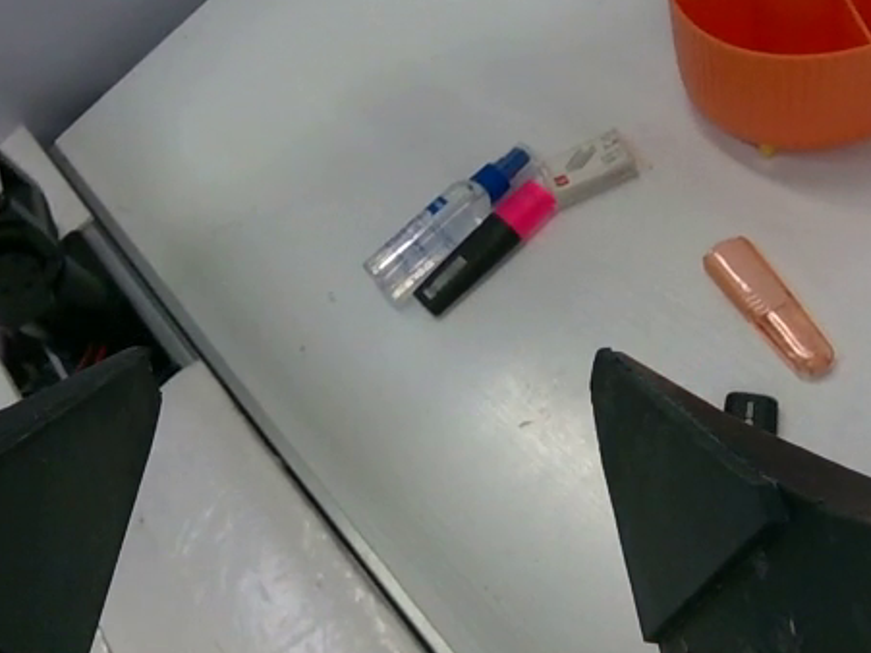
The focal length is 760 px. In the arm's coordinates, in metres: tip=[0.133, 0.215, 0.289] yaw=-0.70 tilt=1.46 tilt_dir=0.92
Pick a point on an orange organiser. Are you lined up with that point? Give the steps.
Orange organiser: pixel (802, 58)
Spot straight below the gripper: (615, 597)
Gap right in the picture ~ 0.137 m
Gap up in the picture ~ 0.213 m
Picture right, in the arm's axes = (cos(yaw), sin(yaw)) = (cos(-0.70), sin(-0.70)) = (0.765, -0.644)
Picture up, in the arm's axes = (-sin(yaw), cos(yaw)) = (0.644, 0.765)
Move = gap right * picture right + gap up * picture up = 0.137 * (0.765, -0.644) + 0.213 * (0.644, 0.765) = (0.242, 0.075) m
New position = tip + move = (0.133, 0.215) + (0.242, 0.075) = (0.375, 0.290) m
Distance to move = sqrt(0.242**2 + 0.075**2) = 0.253 m
Lined up (within 0.02 m)? 0.253 >= 0.02, so no
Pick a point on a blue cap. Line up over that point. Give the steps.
Blue cap: pixel (497, 178)
Spot straight below the gripper: (615, 597)
Gap right in the picture ~ -0.033 m
Gap up in the picture ~ 0.248 m
Picture right, in the arm's axes = (cos(yaw), sin(yaw)) = (cos(-0.70), sin(-0.70)) = (0.765, -0.644)
Picture up, in the arm's axes = (-sin(yaw), cos(yaw)) = (0.644, 0.765)
Move = gap right * picture right + gap up * picture up = -0.033 * (0.765, -0.644) + 0.248 * (0.644, 0.765) = (0.134, 0.211) m
New position = tip + move = (0.133, 0.215) + (0.134, 0.211) = (0.267, 0.426) m
Distance to move = sqrt(0.134**2 + 0.211**2) = 0.250 m
Lined up before the move (within 0.02 m)? 0.250 >= 0.02, so no
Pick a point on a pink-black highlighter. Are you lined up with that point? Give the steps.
Pink-black highlighter: pixel (528, 209)
Spot straight below the gripper: (615, 597)
Gap right in the picture ~ -0.017 m
Gap up in the picture ~ 0.225 m
Picture right, in the arm's axes = (cos(yaw), sin(yaw)) = (cos(-0.70), sin(-0.70)) = (0.765, -0.644)
Picture up, in the arm's axes = (-sin(yaw), cos(yaw)) = (0.644, 0.765)
Move = gap right * picture right + gap up * picture up = -0.017 * (0.765, -0.644) + 0.225 * (0.644, 0.765) = (0.132, 0.183) m
New position = tip + move = (0.133, 0.215) + (0.132, 0.183) = (0.265, 0.398) m
Distance to move = sqrt(0.132**2 + 0.183**2) = 0.226 m
Lined up (within 0.02 m)? 0.226 >= 0.02, so no
